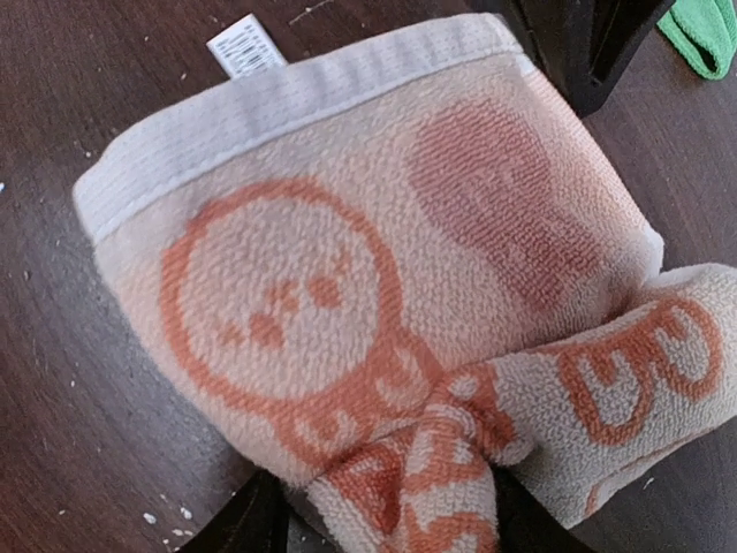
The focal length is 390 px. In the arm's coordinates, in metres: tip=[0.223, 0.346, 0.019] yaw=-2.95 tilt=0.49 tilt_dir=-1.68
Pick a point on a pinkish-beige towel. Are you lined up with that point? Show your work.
Pinkish-beige towel: pixel (347, 227)
Spot straight below the gripper: (380, 483)
Gap right in the image ≈ -0.008 m
Gap up in the image ≈ 0.064 m
Image right, in the arm's axes = (cos(yaw), sin(yaw)) = (cos(-2.95), sin(-2.95)) = (-0.982, -0.190)
Image up, in the arm's axes = (-sin(yaw), cos(yaw)) = (0.190, -0.982)
Move = gap right * image right + gap up * image up = -0.008 * (-0.982, -0.190) + 0.064 * (0.190, -0.982) = (0.020, -0.061) m
Goal = tip + move = (0.223, 0.346) + (0.020, -0.061) = (0.243, 0.285) m
Distance to move = sqrt(0.020^2 + (-0.061)^2) = 0.064 m
Lined up (within 0.02 m)? 0.064 >= 0.02, so no
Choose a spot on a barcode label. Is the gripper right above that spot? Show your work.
Barcode label: pixel (244, 51)
Spot straight below the gripper: (380, 483)
Gap right in the image ≈ -0.037 m
Gap up in the image ≈ 0.121 m
Image right, in the arm's axes = (cos(yaw), sin(yaw)) = (cos(-2.95), sin(-2.95)) = (-0.982, -0.190)
Image up, in the arm's axes = (-sin(yaw), cos(yaw)) = (0.190, -0.982)
Move = gap right * image right + gap up * image up = -0.037 * (-0.982, -0.190) + 0.121 * (0.190, -0.982) = (0.059, -0.112) m
Goal = tip + move = (0.223, 0.346) + (0.059, -0.112) = (0.282, 0.234) m
Distance to move = sqrt(0.059^2 + (-0.112)^2) = 0.127 m
Lined up (within 0.02 m)? 0.127 >= 0.02, so no
